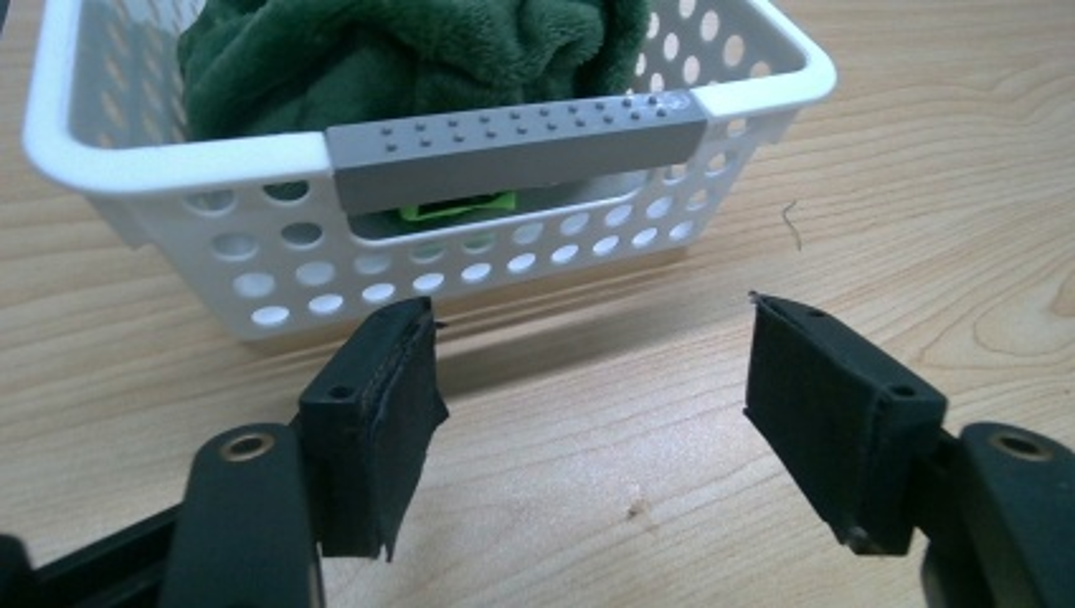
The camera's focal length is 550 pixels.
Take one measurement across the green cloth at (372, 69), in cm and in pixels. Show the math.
True span ≈ 13.2 cm
Endpoints: (181, 69), (632, 69)
Span in pixels = 632 - 181 = 451 px
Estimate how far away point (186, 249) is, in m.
0.111
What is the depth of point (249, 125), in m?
0.150
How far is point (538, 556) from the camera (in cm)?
13.6
